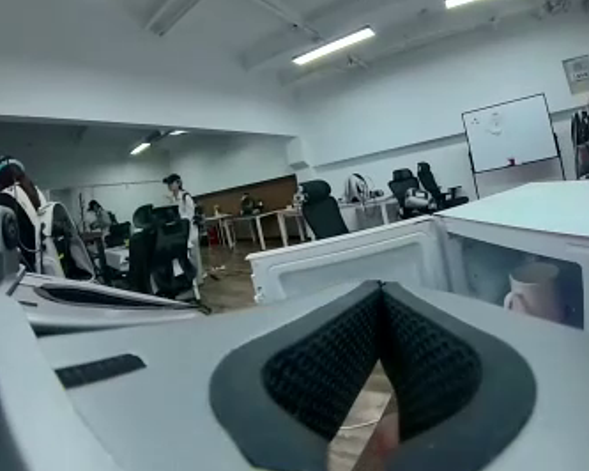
The point at x=352, y=119 sits 4.5 m from the camera.
The scene depth at the cup located at x=536, y=291 is 0.3 m.
The direct distance between the point at x=352, y=119 and the cup located at x=536, y=291 works out to 4.8 m.
The point at x=195, y=107 is at a depth of 3.7 m.
In this image, the depth of the point at x=368, y=197 is roughly 3.7 m.
Of the point at x=529, y=108 and the point at x=402, y=133, the shallower in depth is the point at x=529, y=108.
The distance from the point at x=195, y=107 to the point at x=248, y=50 is 1.4 m.
